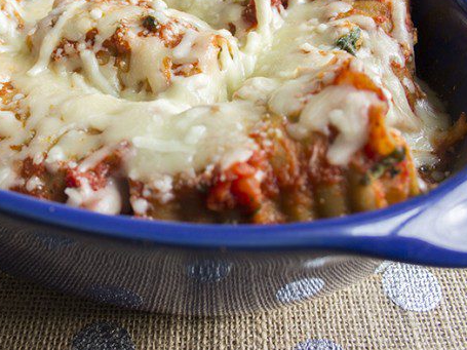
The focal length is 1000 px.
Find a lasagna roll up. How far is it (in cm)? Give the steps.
Position in the image: (138, 48)
Edge pixels: (37, 26), (242, 71)
Apparent size = √((242 - 37)² + (71 - 26)²) = 210 px
Real size ≈ 8.0 cm
Depth = focal length × real size / apparent size = 1000 × 8.0 / 210 = 38.1 cm
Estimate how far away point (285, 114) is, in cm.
33.7
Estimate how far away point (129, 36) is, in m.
0.38
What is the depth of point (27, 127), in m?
0.36
